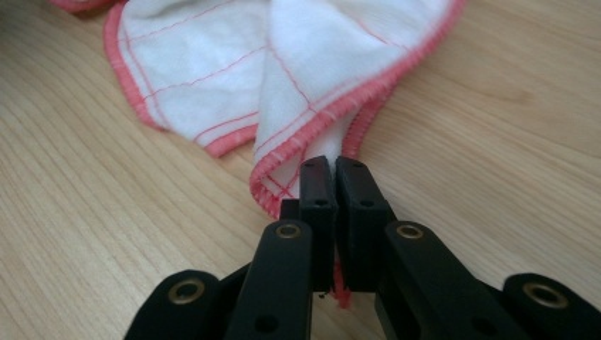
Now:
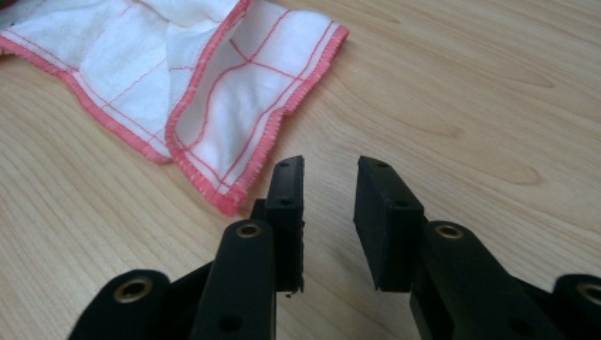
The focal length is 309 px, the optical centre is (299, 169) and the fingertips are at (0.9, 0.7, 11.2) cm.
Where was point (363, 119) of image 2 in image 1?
[415, 80]
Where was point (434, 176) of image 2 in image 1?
[498, 145]
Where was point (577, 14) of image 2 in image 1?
out of view
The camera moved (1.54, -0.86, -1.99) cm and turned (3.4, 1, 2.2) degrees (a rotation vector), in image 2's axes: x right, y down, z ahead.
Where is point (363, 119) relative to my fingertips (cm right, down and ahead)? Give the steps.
Match in image 1: (415, 80)
Lens distortion: small
Corrected for the turn = (415, 80) rotated by (-3.4, -1, -2.2) degrees = (404, 96)
Parallax in x = 404 − 363 = 41 px
Pixels from centre = 404 − 299 = 105 px
Depth = (focal length × move right − pixels from centre × move ahead) ÷ parallax = (309 × 1.54 − 105 × (-1.99)) ÷ 41 = (475.86 − (-208.95)) ÷ 41 = 684.81 ÷ 41 = 16.7 cm
Right of the camera = (x − centre x) × depth ÷ focal length = (363 − 299) × 16.7 ÷ 309 = 3.5 cm
Down from the camera = (y − centre y) × depth ÷ focal length = (119 − 169) × 16.7 ÷ 309 = -2.7 cm
From the fingertips = (right, down, depth) − fingertips = (3.5, -2.7, 16.7) − (0.9, 0.7, 11.2) = (2.6, -3.4, 5.5) cm
Would closing now pinch that exact spot? no
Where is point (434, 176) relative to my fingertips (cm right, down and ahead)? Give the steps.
Match in image 1: (498, 145)
Lens distortion: small
Corrected for the turn = (498, 145) rotated by (-3.4, -1, -2.2) degrees = (489, 156)
Parallax in x = 489 − 434 = 55 px
Pixels from centre = 489 − 299 = 190 px
Depth = (focal length × move right − pixels from centre × move ahead) ÷ parallax = (309 × 1.54 − 190 × (-1.99)) ÷ 55 = (475.86 − (-378.1)) ÷ 55 = 853.96 ÷ 55 = 15.5 cm
Right of the camera = (x − centre x) × depth ÷ focal length = (434 − 299) × 15.5 ÷ 309 = 6.8 cm
Down from the camera = (y − centre y) × depth ÷ focal length = (176 − 169) × 15.5 ÷ 309 = 0.4 cm
From the fingertips = (right, down, depth) − fingertips = (6.8, 0.4, 15.5) − (0.9, 0.7, 11.2) = (5.9, -0.3, 4.3) cm
Would closing now pinch that exact spot? no
